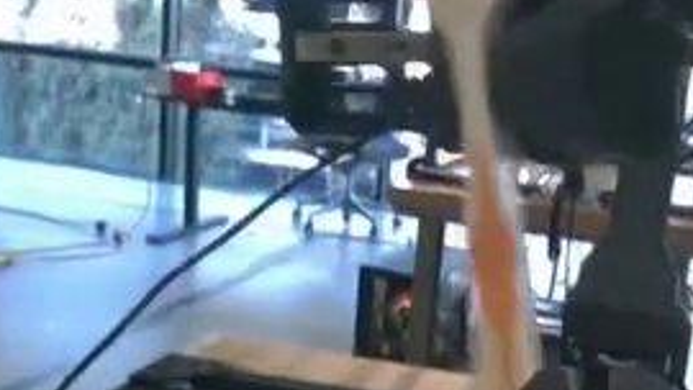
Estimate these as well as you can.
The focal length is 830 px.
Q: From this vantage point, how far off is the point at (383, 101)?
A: Roughly 27.7 centimeters.
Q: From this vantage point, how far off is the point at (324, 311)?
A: Roughly 358.2 centimeters.
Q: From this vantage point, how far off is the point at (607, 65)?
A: Roughly 21.6 centimeters.
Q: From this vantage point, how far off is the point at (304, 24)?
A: Roughly 27.8 centimeters.
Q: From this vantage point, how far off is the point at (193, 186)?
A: Roughly 493.8 centimeters.
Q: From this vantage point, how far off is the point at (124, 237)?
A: Roughly 460.8 centimeters.
